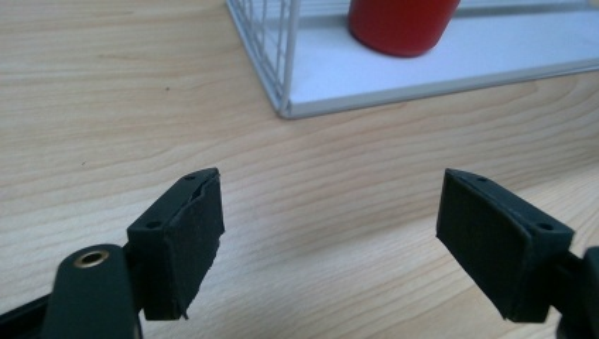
need distance the cup located at x=399, y=24 to the surface at x=85, y=48
Tell me briefly.
My estimate is 21.3cm.
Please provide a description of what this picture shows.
Two dark gripper jaws are held open above a light wood-grain surface, beyond which a red, rounded object stands on the pale base of a wire-sided rack.
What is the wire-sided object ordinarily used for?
It is ordinarily used for holding or storing items.
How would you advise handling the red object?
It should be gripped gently around its sides and kept upright in case it contains something.
How much further from the lens than the surface at x=546, y=245 is the cup located at x=399, y=24? Tell me briefly.
The gap is 14.0cm.
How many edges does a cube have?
A cube has twelve edges.
hey which is further back, the surface at x=352, y=308 or the surface at x=26, y=163
Tell me briefly.
I'd go with the surface at x=26, y=163.
